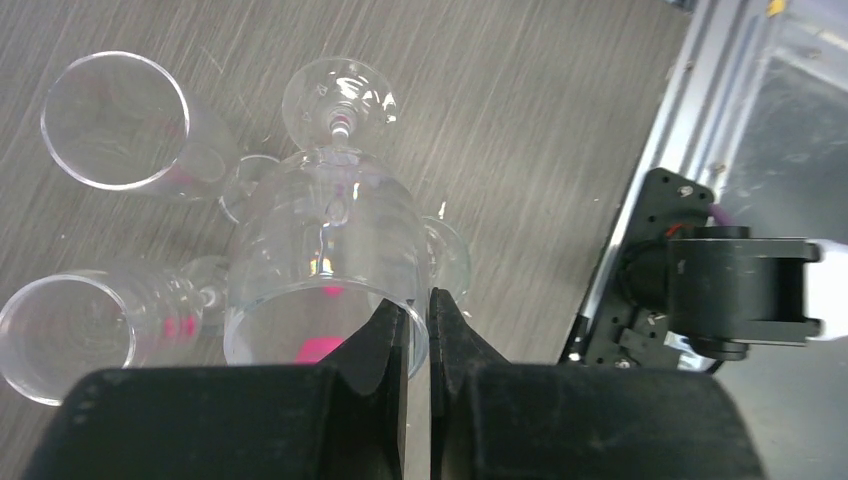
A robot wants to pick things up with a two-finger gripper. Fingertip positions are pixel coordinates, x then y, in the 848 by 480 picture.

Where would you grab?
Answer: [[115, 214], [194, 65]]

